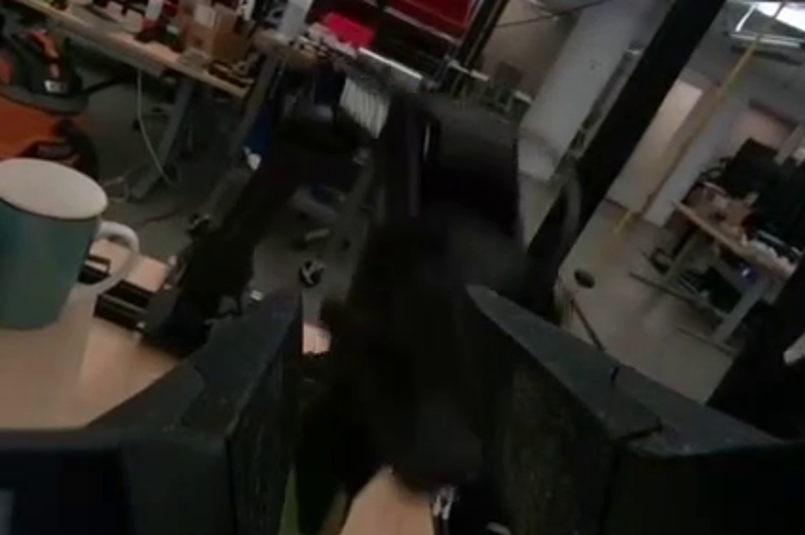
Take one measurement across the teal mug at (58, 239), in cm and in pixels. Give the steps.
Real span ≈ 13.1 cm
Edge pixels: (49, 322), (66, 168)
Span in pixels = √((66 - 49)² + (322 - 168)²) = 155 px
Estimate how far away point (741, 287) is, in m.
4.64
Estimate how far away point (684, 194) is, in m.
5.19
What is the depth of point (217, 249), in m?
0.73
